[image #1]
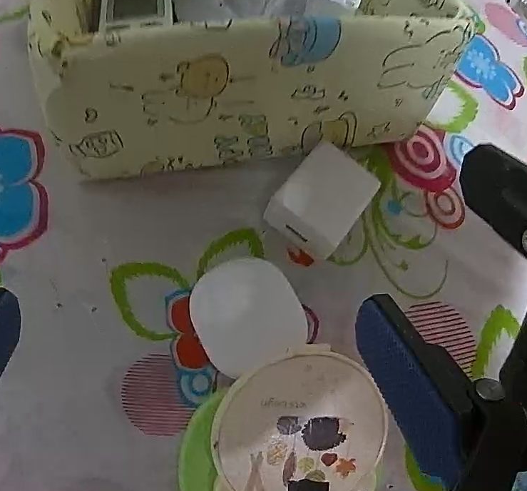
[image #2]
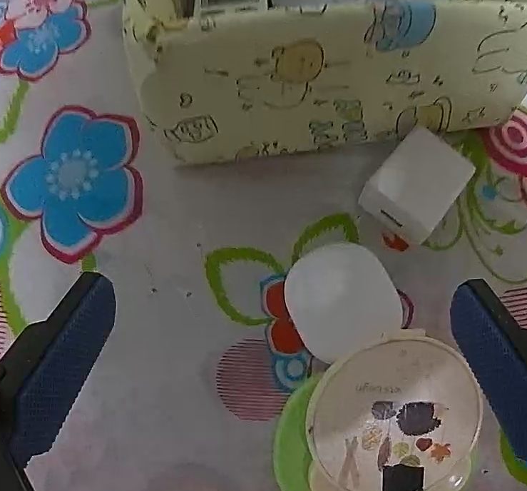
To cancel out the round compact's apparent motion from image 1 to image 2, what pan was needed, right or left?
right
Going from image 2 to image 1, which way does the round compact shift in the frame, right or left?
left
